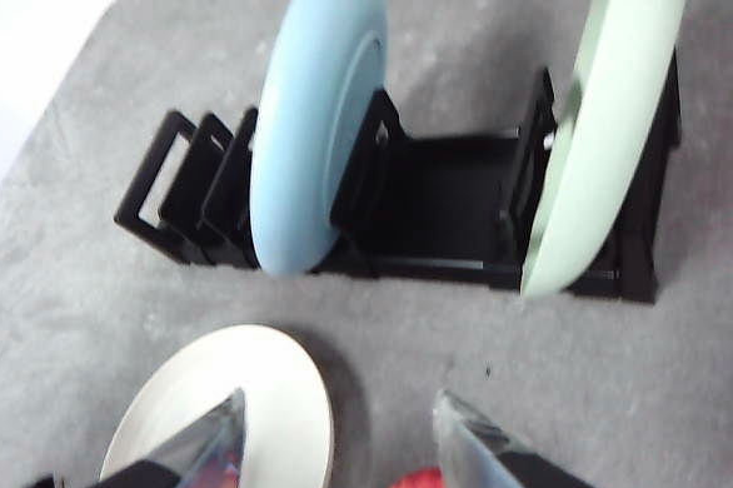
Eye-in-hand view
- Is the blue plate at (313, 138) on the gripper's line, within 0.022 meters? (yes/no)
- no
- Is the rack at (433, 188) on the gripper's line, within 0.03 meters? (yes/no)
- no
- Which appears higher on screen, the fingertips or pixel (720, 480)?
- the fingertips
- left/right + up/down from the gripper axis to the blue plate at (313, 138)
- left: 1.4 centimeters / up: 4.5 centimeters
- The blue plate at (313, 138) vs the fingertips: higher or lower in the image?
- higher
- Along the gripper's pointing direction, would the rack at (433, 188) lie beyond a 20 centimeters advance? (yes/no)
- yes
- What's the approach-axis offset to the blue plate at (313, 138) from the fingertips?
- around 17.9 centimeters
